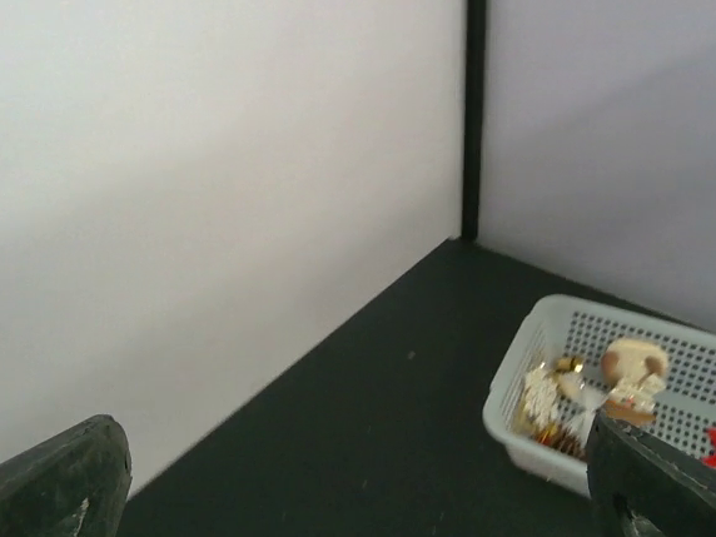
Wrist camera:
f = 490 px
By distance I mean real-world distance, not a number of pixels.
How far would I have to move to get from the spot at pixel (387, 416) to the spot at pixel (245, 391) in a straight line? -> Roughly 22 centimetres
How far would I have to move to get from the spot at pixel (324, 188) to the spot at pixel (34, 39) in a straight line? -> Roughly 39 centimetres
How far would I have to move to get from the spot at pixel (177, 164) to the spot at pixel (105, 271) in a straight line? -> Roughly 14 centimetres
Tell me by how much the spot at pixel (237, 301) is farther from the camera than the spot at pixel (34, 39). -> Roughly 27 centimetres
